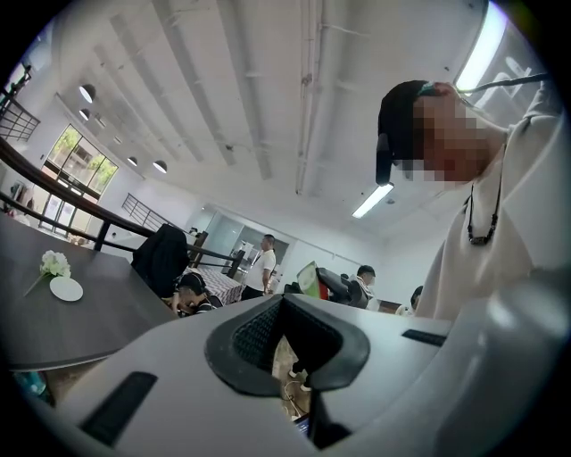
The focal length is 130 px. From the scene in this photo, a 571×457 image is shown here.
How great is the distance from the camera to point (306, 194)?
370.5cm

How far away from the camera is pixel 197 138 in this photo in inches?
128.04

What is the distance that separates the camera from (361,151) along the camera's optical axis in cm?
192.9

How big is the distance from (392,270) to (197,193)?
20.172 feet

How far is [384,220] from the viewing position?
308.3 centimetres

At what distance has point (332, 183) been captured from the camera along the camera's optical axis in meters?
2.964

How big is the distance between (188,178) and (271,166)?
3311mm

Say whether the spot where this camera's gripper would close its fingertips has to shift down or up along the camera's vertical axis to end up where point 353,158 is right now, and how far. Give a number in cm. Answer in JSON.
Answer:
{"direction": "up", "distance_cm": 133.3}

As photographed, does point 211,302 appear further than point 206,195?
No

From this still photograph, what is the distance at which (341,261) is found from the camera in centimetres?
328.1

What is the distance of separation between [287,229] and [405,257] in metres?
2.932

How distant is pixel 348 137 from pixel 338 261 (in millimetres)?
2786

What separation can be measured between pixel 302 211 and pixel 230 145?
2.405 metres

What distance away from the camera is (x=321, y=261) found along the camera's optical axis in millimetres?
3319

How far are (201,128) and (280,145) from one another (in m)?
2.392

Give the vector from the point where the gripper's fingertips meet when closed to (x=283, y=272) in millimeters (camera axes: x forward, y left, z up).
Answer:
(3220, 7, -1078)

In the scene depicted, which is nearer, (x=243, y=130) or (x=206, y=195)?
(x=243, y=130)

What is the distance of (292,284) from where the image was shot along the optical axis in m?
3.076

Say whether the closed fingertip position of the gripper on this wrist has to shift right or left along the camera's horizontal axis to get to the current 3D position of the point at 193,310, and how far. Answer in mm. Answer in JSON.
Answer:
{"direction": "left", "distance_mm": 738}

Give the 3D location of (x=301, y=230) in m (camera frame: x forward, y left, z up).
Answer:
(3.566, -0.478, -0.063)

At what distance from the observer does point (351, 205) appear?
326.1 centimetres

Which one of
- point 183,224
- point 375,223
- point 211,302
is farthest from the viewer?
point 183,224

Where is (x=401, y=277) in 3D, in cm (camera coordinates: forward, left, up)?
(220.4, -250.4, -103.1)

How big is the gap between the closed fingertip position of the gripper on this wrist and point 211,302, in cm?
112.4

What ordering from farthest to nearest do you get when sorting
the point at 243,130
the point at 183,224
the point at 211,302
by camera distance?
the point at 183,224 → the point at 243,130 → the point at 211,302

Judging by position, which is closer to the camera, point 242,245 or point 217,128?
point 217,128

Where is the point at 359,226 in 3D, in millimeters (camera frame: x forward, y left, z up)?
(3474, -2123, 59)
